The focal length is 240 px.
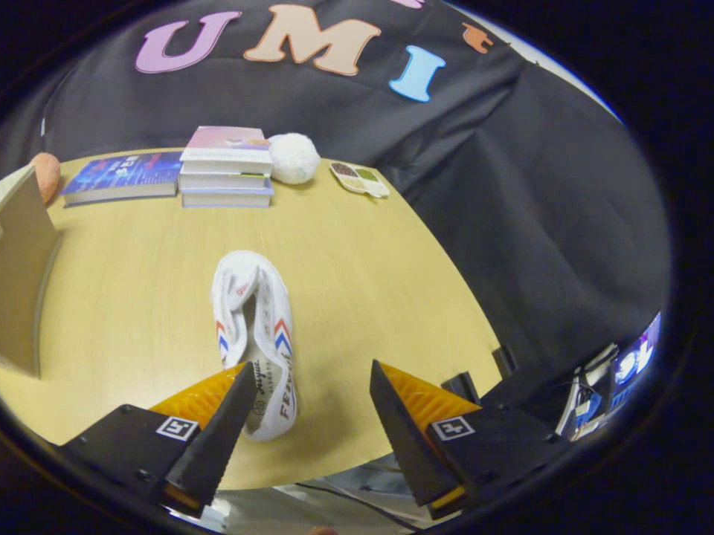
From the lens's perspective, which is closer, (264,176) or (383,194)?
(264,176)

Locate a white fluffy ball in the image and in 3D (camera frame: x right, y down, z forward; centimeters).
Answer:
(294,157), at (-11.9, -25.7, 43.7)

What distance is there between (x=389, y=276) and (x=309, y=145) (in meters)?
0.35

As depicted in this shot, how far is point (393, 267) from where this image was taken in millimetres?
451

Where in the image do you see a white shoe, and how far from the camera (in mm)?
(258, 327), 202 mm

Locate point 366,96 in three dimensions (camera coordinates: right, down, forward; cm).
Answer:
(6.1, -65.9, 62.3)

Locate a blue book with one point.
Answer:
[123, 178]

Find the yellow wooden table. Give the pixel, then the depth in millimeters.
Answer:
(137,297), 207 millimeters

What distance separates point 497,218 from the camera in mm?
866

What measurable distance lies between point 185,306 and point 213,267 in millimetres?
80

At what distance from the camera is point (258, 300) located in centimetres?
22.1

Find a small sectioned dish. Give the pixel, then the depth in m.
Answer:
(359,180), 0.646 m

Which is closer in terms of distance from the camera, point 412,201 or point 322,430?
point 322,430

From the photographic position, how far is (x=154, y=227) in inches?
11.23

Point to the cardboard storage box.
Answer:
(7,275)

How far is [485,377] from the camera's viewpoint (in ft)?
1.11

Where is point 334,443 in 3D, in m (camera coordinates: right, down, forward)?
(-0.015, 0.211, 0.192)

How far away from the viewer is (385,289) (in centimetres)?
39.7

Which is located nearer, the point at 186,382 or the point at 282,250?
the point at 186,382

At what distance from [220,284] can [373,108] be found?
2.671 feet

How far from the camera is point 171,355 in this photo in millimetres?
186

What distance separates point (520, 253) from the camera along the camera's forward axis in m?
0.81

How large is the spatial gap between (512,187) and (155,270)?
1.11 meters
